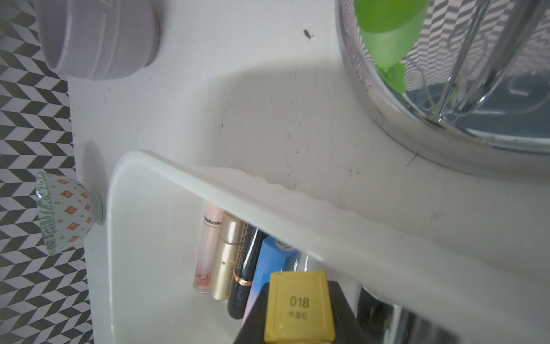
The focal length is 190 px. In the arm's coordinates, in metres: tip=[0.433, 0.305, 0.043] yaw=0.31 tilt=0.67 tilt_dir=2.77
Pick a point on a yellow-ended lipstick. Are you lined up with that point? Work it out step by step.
Yellow-ended lipstick: pixel (299, 306)
Where the gripper would land if it went straight down: (320, 266)
Error right in the picture ≈ 0.013 m, after correcting for the viewing angle (in raw pixels, the point is left of the landing spot)
Error up in the picture ≈ 0.011 m, after correcting for the viewing angle (in raw pixels, the point is below the landing spot)
Picture right, in the arm's axes = (cos(yaw), sin(yaw)) = (cos(0.31), sin(0.31)) = (0.952, 0.305)
Picture up, in the arm's axes = (-sin(yaw), cos(yaw)) = (-0.305, 0.952)
Move = error right × picture right + error up × picture up = 0.013 × (0.952, 0.305) + 0.011 × (-0.305, 0.952) = (0.009, 0.014) m
Target = tip + move = (0.433, 0.305) + (0.009, 0.014) = (0.442, 0.319) m
Distance to move = √(0.009² + 0.014²) = 0.017 m
Lined up (within 0.02 m)? 0.017 < 0.02, so yes
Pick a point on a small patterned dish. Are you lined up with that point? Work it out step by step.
Small patterned dish: pixel (65, 212)
Where the gripper would land if it went straight down: (320, 266)
Error right in the picture ≈ -0.360 m
Error up in the picture ≈ -0.005 m, after correcting for the viewing angle (in raw pixels, the point is above the landing spot)
Picture right, in the arm's axes = (cos(yaw), sin(yaw)) = (cos(0.31), sin(0.31)) = (0.952, 0.305)
Picture up, in the arm's axes = (-sin(yaw), cos(yaw)) = (-0.305, 0.952)
Move = error right × picture right + error up × picture up = -0.360 × (0.952, 0.305) + (-0.005) × (-0.305, 0.952) = (-0.341, -0.115) m
Target = tip + move = (0.433, 0.305) + (-0.341, -0.115) = (0.092, 0.190) m
Distance to move = √((-0.341)² + (-0.115)²) = 0.360 m
Lined up (within 0.02 m)? 0.360 ≥ 0.02, so no
